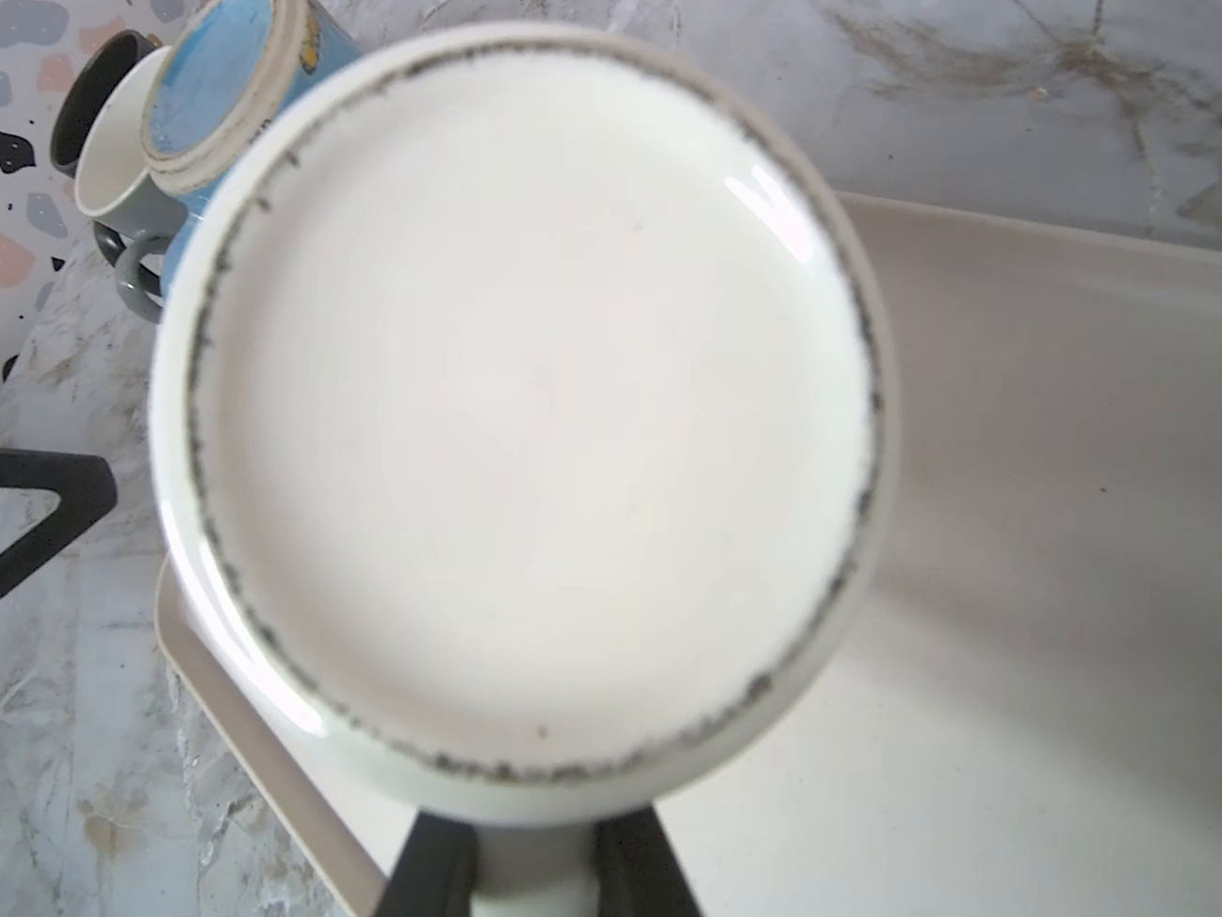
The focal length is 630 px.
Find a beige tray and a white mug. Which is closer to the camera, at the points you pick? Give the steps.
Beige tray: pixel (1117, 746), depth ~ 14.3 cm
White mug: pixel (521, 413), depth ~ 6.3 cm
Compare the depths: 6.3 < 14.3
Closer: white mug
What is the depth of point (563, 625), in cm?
6.0
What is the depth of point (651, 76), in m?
0.063
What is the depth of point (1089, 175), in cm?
18.2
